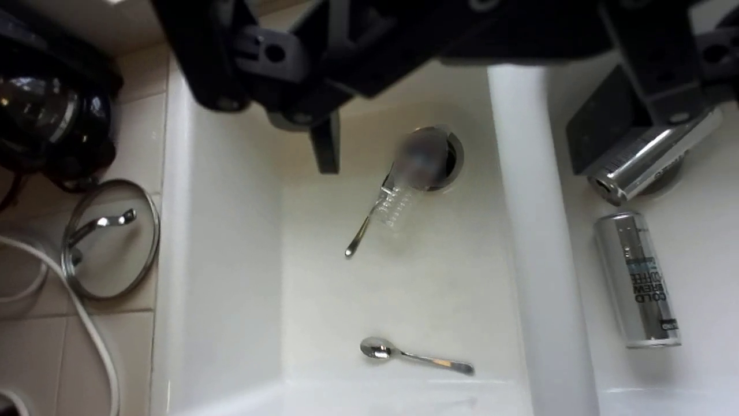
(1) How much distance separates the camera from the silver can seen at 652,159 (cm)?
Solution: roughly 26.3 cm
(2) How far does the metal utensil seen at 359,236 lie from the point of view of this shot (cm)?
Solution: roughly 35.7 cm
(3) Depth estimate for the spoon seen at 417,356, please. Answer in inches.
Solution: roughly 12.8 in
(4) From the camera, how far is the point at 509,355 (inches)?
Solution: roughly 11.9 in
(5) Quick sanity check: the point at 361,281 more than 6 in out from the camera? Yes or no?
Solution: yes
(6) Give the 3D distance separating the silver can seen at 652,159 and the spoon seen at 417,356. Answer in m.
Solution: roughly 0.209 m
